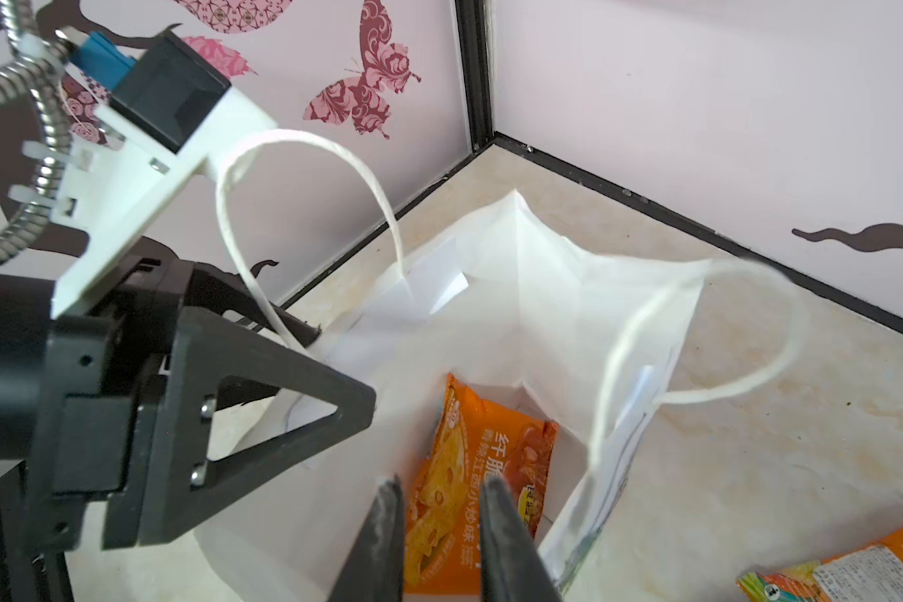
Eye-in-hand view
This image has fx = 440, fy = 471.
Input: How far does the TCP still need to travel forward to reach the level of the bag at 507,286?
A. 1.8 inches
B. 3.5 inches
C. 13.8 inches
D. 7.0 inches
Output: D.
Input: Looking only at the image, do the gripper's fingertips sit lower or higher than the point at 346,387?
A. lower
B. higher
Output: A.
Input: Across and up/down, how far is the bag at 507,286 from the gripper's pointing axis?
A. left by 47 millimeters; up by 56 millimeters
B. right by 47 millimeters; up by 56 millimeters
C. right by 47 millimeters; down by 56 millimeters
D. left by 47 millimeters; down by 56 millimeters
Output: C.
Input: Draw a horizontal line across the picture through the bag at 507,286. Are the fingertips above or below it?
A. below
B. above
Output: A.
